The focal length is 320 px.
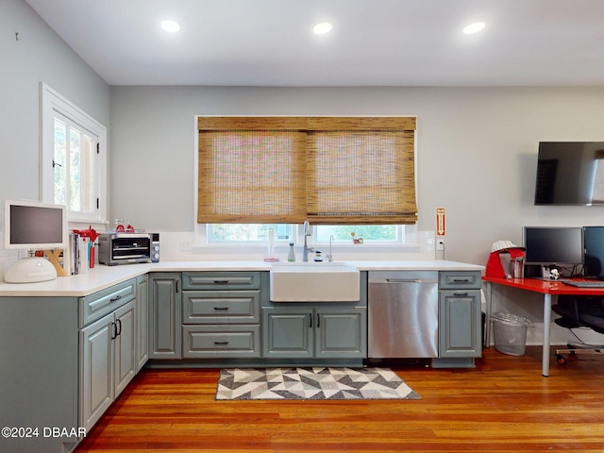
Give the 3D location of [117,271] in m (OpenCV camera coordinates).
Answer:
(-1.38, 0.33, 2.40)

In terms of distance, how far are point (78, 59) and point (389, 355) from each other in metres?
3.60

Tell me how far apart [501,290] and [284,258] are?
2.28 metres

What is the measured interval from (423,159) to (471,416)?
231cm

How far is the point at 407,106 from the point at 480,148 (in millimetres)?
885

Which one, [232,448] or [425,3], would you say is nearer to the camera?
[232,448]

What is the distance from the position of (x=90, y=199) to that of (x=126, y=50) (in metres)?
1.34

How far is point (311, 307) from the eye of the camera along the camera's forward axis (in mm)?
2703

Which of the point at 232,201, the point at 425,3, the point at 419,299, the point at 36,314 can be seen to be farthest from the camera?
the point at 232,201

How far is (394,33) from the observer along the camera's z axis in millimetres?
2443

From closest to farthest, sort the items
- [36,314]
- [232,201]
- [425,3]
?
[36,314] < [425,3] < [232,201]

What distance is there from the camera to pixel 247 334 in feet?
8.82

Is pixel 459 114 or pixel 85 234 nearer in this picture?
pixel 85 234

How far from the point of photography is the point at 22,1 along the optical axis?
6.71 ft

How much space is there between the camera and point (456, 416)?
208cm

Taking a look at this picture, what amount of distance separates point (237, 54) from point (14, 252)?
2.15 m

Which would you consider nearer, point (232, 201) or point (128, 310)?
point (128, 310)

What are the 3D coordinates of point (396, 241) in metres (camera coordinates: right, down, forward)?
(1.00, 0.15, 3.39)

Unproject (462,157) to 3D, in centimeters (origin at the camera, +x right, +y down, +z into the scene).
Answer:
(168, -72, 335)

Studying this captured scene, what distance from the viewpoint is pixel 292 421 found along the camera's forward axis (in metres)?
2.01

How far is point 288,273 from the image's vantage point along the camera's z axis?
2.62 metres

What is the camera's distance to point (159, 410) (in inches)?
84.0

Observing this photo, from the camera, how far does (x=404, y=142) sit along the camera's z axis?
331cm
